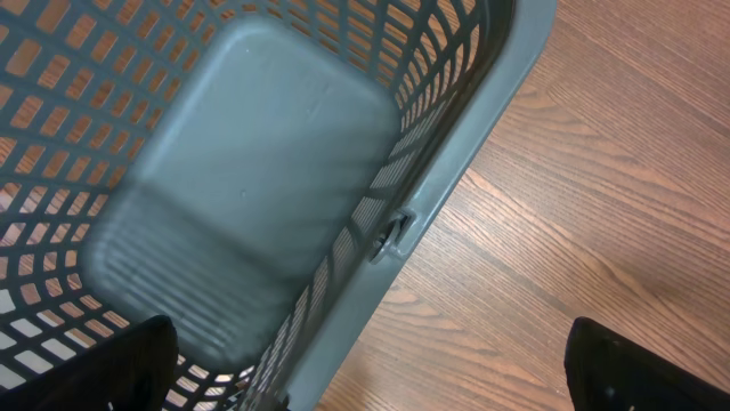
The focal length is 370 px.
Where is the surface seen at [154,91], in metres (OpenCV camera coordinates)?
(-0.217, -0.117, 0.375)

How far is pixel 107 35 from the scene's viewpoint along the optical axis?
0.316m

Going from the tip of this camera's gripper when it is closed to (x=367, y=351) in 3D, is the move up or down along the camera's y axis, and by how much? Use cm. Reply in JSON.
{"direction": "down", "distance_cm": 13.6}

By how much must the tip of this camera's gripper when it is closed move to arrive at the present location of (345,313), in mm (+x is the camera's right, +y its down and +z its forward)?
(-9, 13, 69)

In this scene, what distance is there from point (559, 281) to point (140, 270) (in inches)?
19.03

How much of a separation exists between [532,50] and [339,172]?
11.06 inches

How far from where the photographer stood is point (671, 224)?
0.438 m

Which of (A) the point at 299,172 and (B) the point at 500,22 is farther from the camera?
(A) the point at 299,172

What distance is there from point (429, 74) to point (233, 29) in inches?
9.86

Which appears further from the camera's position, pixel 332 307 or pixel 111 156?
pixel 111 156

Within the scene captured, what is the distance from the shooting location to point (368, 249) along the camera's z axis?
0.169 metres

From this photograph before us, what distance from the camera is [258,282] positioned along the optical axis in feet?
1.365

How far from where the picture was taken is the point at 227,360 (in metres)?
0.411

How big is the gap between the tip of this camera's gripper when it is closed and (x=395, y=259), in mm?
68

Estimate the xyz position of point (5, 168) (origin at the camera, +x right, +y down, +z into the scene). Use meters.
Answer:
(-0.287, -0.031, 0.291)

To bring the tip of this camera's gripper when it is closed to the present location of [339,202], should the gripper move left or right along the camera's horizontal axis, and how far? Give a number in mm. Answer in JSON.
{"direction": "left", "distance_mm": 30}

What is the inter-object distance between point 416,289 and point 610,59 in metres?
0.362

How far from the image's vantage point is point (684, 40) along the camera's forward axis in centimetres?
44.3

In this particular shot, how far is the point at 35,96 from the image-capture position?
283 mm

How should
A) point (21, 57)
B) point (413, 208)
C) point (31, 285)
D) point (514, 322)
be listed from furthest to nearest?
point (514, 322) → point (31, 285) → point (21, 57) → point (413, 208)

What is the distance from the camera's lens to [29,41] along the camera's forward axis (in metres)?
0.270

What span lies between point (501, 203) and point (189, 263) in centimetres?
36.6

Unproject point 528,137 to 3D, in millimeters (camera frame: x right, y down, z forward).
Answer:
(193, -83, 440)

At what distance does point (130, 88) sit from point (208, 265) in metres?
0.196

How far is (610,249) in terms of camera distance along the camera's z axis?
43.7 cm

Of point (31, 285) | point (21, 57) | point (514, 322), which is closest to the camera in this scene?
point (21, 57)
